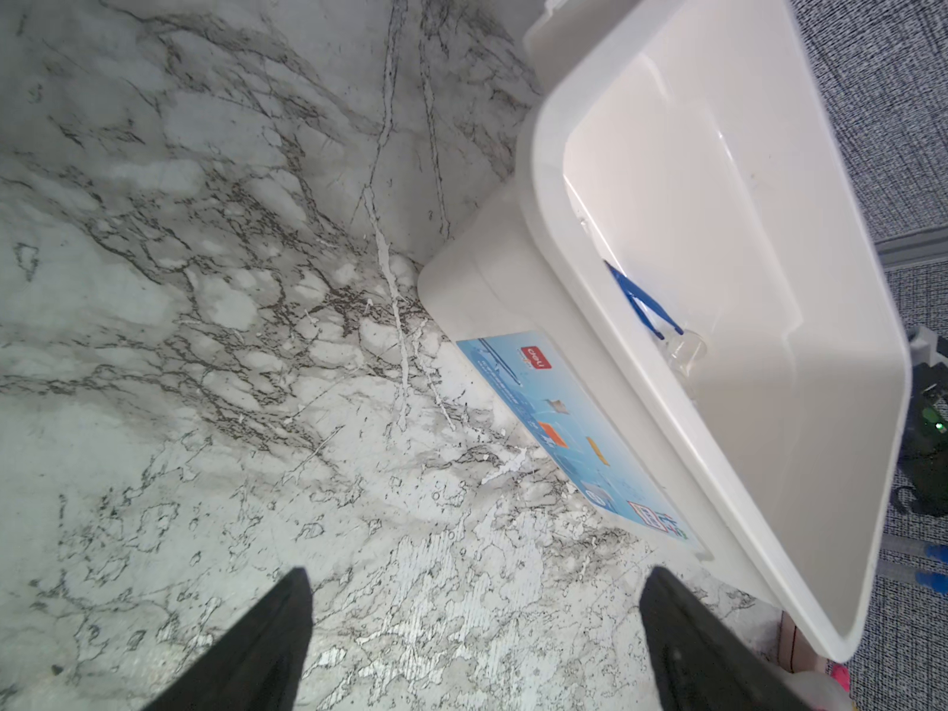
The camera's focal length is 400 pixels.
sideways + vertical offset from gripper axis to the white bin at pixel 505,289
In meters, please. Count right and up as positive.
0.016, 0.034
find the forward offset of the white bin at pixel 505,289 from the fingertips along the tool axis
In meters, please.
0.118
